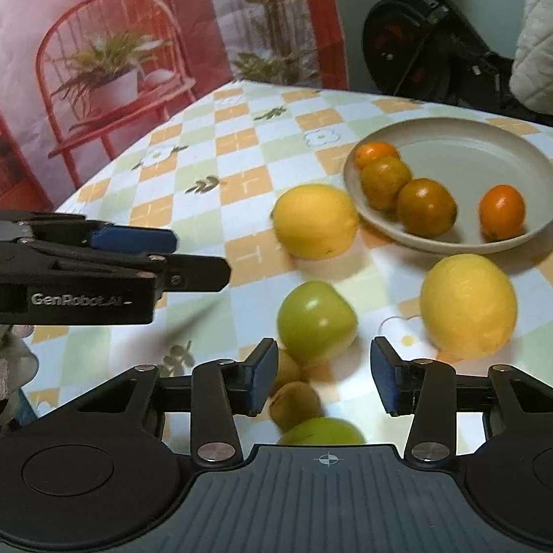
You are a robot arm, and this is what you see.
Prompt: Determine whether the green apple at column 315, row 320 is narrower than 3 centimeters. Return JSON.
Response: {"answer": false}

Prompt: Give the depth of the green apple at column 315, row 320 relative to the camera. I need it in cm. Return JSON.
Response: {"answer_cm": 19.6}

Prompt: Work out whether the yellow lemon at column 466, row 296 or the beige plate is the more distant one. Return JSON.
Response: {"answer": "beige plate"}

